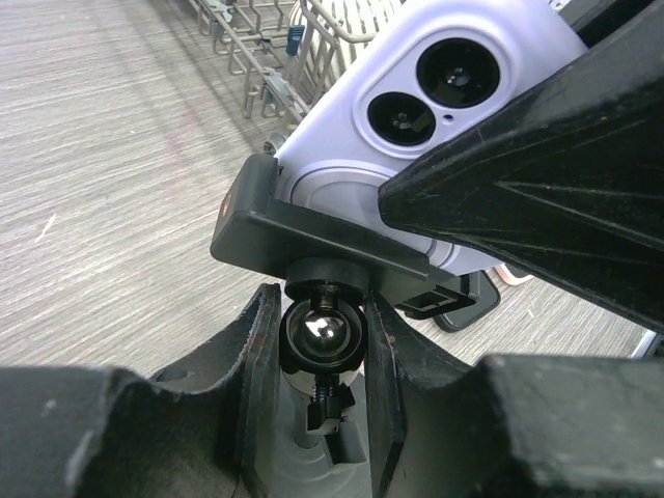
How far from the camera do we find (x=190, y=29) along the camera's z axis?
0.44 meters

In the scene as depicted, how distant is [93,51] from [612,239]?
17.83 inches

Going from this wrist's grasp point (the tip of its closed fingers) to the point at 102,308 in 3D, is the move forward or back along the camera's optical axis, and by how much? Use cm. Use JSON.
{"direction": "forward", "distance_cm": 12.5}

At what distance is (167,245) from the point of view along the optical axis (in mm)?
311

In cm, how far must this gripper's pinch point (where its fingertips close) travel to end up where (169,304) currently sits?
18.2

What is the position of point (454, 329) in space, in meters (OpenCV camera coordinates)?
(0.104, 0.066, 0.346)

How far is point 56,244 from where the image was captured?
286 millimetres

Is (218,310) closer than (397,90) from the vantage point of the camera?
No

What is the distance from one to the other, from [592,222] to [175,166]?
1.091 ft

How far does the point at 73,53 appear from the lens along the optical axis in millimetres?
373

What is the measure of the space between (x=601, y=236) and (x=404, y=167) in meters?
0.05

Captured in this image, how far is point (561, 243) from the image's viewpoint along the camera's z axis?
94 mm

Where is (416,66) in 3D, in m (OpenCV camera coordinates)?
(0.017, -0.038, 0.084)

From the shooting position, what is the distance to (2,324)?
0.25 m

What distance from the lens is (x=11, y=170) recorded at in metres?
0.30

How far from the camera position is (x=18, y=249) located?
27.6 centimetres

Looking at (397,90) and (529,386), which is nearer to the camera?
(529,386)

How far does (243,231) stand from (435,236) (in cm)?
5.4

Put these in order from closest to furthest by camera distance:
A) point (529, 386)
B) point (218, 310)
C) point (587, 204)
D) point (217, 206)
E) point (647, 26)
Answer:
point (529, 386) < point (647, 26) < point (587, 204) < point (218, 310) < point (217, 206)

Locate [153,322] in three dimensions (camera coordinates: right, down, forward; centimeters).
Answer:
(-12.5, 4.9, 28.1)

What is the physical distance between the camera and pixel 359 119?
9.9cm

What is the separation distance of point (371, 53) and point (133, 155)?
1.025 ft

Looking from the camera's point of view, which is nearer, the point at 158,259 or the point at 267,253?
the point at 267,253

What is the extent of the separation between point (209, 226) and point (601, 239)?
0.953ft

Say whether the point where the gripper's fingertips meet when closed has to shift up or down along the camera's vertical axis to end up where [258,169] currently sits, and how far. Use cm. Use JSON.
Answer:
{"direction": "up", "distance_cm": 4.2}

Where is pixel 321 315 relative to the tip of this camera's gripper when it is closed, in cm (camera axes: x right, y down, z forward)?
(0.0, 0.1, -3.1)

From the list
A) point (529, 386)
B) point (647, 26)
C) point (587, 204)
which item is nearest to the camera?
point (529, 386)
